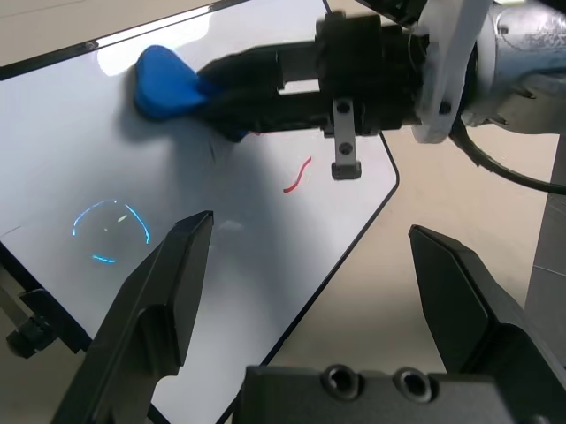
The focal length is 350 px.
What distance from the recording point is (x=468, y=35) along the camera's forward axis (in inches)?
5.52

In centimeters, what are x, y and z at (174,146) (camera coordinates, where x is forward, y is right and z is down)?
(21.7, -6.8, -4.3)

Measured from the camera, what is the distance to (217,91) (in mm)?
211

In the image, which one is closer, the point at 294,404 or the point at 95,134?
the point at 294,404

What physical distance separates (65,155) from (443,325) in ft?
0.61

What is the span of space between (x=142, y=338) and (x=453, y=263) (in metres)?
0.08

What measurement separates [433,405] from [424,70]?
0.502 feet

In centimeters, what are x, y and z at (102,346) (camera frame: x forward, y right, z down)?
(6.7, -3.5, 2.6)

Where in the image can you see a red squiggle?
[300, 175]

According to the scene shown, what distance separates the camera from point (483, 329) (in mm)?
82

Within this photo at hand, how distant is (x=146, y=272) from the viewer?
0.09 m

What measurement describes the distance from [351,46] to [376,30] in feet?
0.04

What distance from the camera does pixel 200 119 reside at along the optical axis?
0.23 metres

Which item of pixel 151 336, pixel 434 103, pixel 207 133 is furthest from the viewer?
pixel 207 133

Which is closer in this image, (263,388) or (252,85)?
(263,388)

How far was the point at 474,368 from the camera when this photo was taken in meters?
0.09

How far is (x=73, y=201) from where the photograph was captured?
17.6 centimetres

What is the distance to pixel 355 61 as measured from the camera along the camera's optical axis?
170mm
